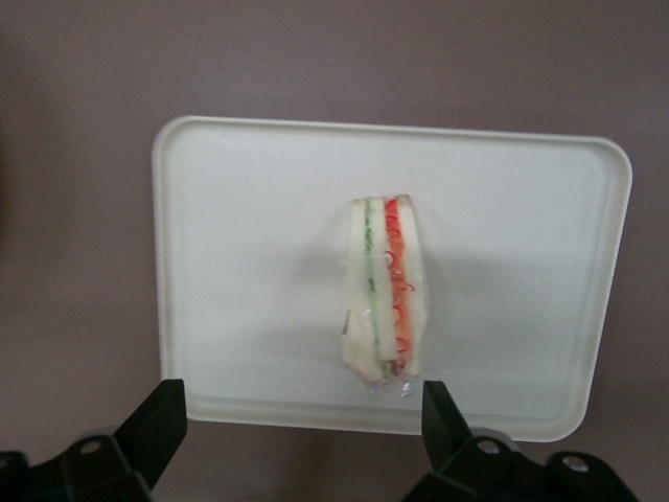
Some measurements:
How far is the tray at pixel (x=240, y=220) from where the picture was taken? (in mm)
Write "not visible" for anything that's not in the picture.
~339 mm.
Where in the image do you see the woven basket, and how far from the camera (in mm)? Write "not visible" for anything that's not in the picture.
not visible
